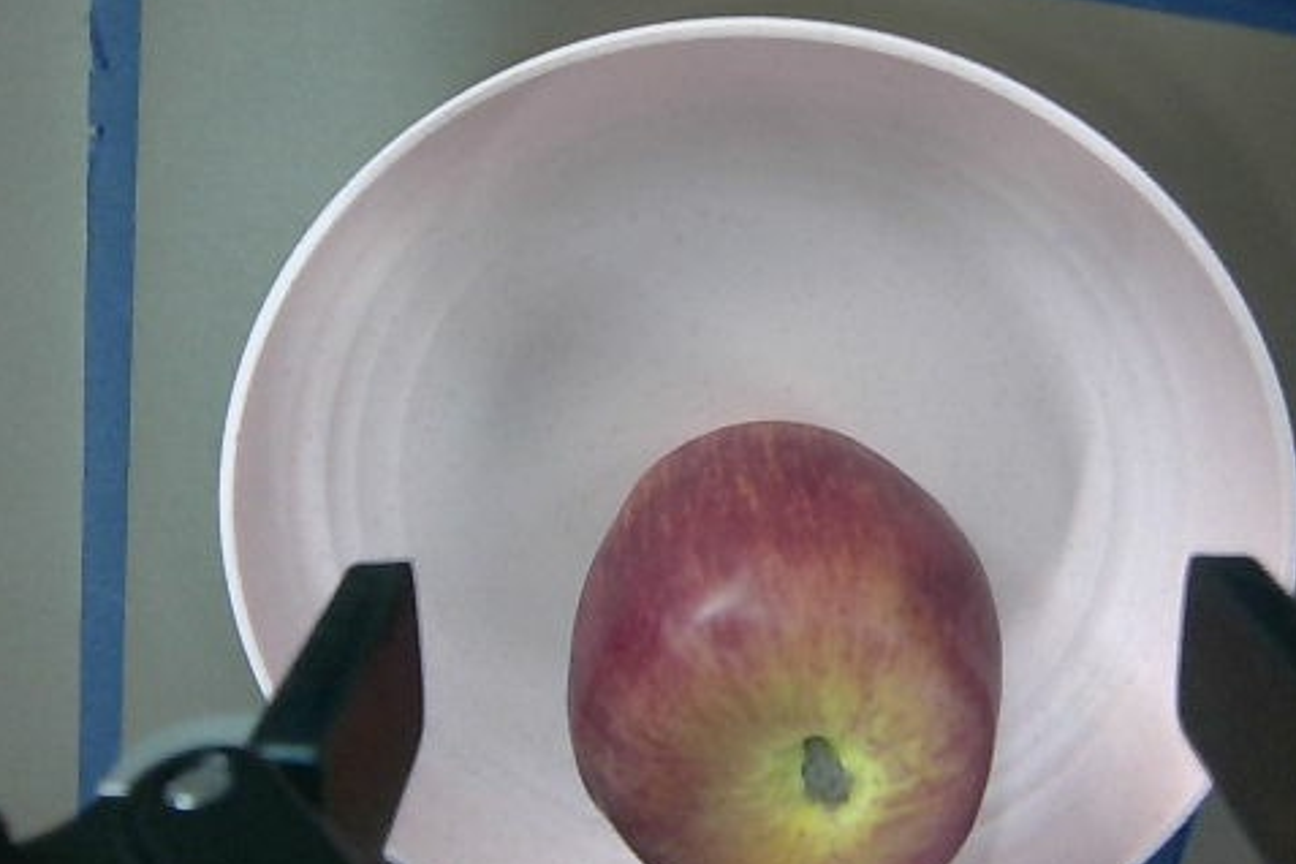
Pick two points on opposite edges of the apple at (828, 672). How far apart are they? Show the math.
Physical span ≈ 6.9 cm
Opposite edges: (569, 672), (998, 672)
Apparent span = 998 - 569 = 429 px
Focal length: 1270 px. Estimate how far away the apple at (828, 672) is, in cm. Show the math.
Distance from the camera = focal length · physical span / apparent span = 1270 · 6.9 / 429 = 20.4 cm
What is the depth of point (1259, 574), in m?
0.137
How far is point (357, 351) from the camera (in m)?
0.241
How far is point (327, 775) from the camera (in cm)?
11.2
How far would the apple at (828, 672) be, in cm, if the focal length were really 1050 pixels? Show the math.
Distance from the camera = focal length · physical span / apparent span = 1050 · 6.9 / 429 = 16.9 cm
